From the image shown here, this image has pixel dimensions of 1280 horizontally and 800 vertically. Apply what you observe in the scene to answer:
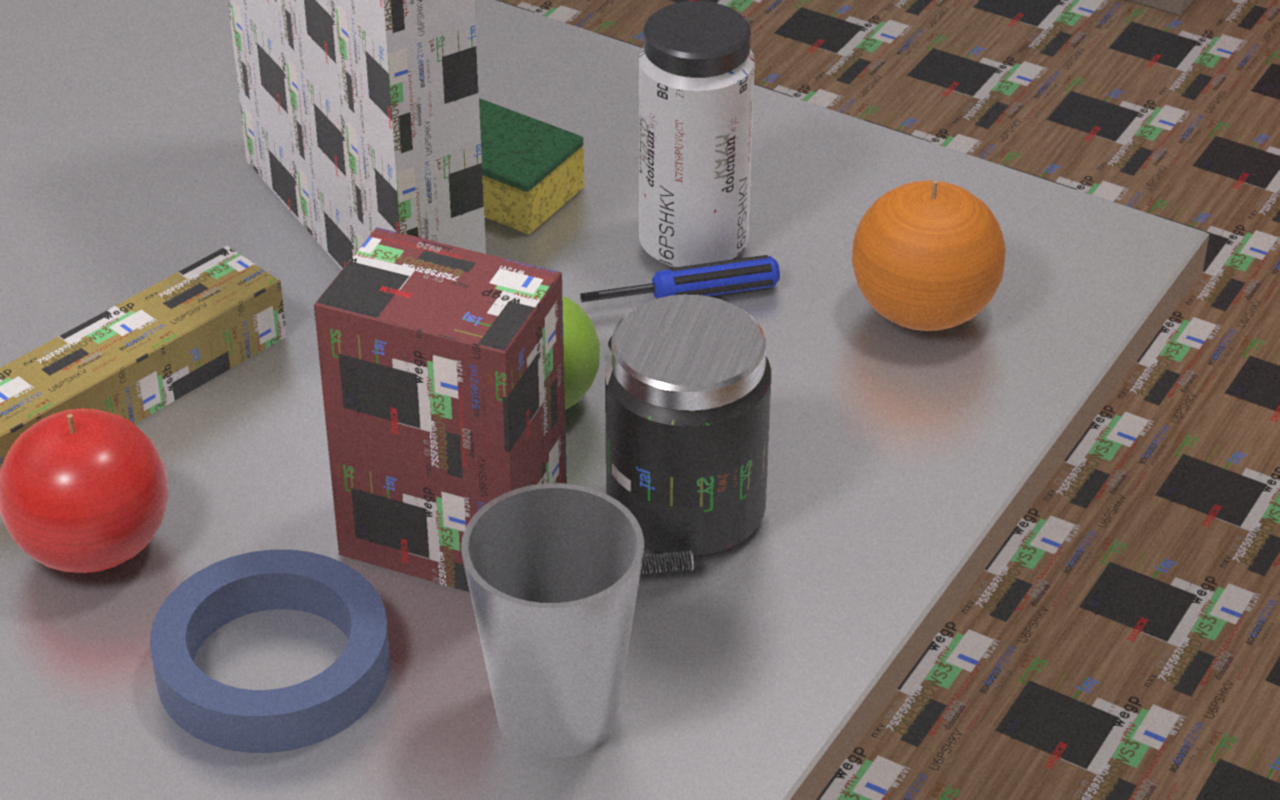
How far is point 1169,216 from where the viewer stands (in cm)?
285.3

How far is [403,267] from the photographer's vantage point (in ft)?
3.908

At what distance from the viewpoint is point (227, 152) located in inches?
60.48

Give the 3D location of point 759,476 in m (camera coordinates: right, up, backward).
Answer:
(0.058, -0.037, -1.257)

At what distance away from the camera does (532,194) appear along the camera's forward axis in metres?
1.457

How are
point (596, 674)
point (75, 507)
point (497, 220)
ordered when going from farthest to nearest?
point (497, 220)
point (75, 507)
point (596, 674)

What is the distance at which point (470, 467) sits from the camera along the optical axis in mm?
1197

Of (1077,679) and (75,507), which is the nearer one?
(75,507)

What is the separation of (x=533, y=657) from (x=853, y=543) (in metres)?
0.223

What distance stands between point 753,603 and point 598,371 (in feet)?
0.627

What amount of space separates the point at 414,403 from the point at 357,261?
71mm

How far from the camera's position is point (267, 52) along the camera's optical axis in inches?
56.31

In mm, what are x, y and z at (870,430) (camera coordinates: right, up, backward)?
(119, -16, -1343)

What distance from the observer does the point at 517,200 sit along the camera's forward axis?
4.790ft

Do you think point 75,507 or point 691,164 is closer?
point 75,507

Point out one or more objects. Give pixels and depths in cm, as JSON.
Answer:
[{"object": "screwdriver", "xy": [703, 280], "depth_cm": 141.7}, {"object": "jar", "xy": [695, 133], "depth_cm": 138.2}]

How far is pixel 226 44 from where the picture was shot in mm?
1627

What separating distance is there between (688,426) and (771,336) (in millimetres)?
205
